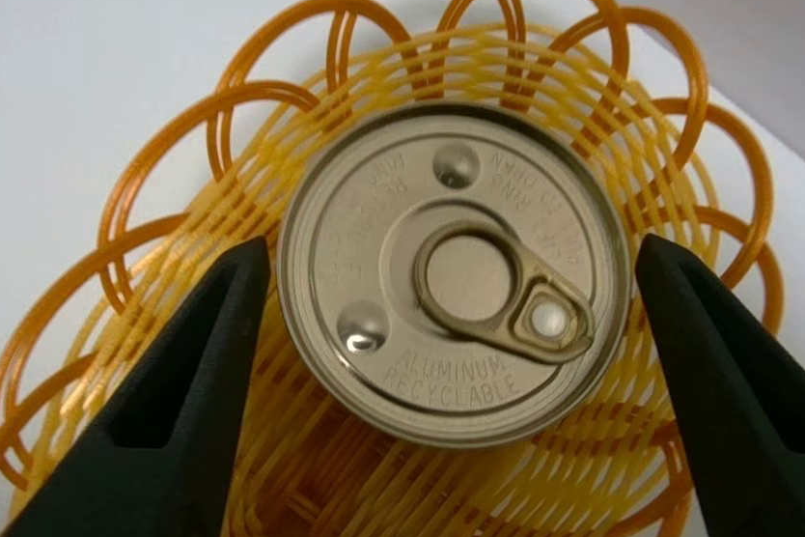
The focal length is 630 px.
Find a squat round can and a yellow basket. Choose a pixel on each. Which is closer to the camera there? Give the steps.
Squat round can: at (441, 350), depth ≈ 11.1 cm
Yellow basket: at (394, 526), depth ≈ 14.2 cm
Depths: 11.1 < 14.2
Closer: squat round can
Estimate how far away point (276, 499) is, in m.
0.15
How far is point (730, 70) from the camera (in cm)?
19.8
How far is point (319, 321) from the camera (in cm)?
11.5
